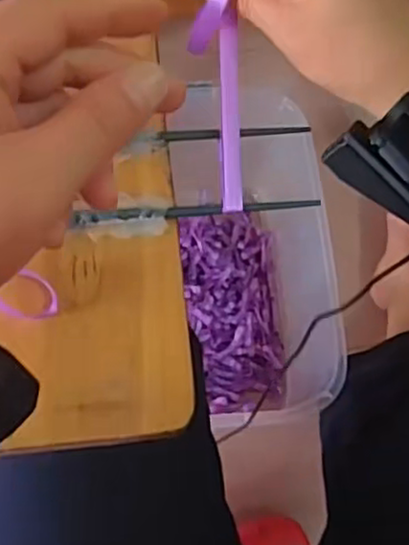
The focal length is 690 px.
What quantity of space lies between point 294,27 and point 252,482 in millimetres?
814

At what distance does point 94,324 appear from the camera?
35.9 centimetres

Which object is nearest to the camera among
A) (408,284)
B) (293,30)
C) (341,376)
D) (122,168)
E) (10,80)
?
(10,80)

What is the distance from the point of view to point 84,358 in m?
0.353

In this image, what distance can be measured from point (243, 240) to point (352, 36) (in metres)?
0.799

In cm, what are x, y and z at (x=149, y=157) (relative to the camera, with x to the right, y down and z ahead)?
(-3.1, -6.6, 39.1)

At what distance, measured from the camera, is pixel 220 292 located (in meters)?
1.071

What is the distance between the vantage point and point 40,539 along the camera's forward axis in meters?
0.448

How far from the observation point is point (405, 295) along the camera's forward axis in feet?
3.363

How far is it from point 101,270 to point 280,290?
77.6cm

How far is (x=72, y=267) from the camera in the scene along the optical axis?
36.6 centimetres

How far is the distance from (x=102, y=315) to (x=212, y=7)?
6.88 inches

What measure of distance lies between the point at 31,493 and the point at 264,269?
709 millimetres

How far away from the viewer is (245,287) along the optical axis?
1086mm

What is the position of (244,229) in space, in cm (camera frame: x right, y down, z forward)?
(6.7, -7.2, 114.1)

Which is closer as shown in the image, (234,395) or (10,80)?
(10,80)

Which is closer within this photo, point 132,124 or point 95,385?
point 132,124

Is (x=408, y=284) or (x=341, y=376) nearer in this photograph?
(x=341, y=376)

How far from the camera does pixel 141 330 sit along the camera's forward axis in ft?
1.174

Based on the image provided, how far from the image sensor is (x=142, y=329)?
1.174 ft

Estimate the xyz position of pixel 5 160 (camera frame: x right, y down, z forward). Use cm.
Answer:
(-6.0, -3.3, 20.3)

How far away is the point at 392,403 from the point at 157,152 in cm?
49.9

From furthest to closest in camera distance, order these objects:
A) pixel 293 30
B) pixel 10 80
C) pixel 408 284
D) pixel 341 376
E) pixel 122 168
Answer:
pixel 408 284, pixel 341 376, pixel 122 168, pixel 293 30, pixel 10 80
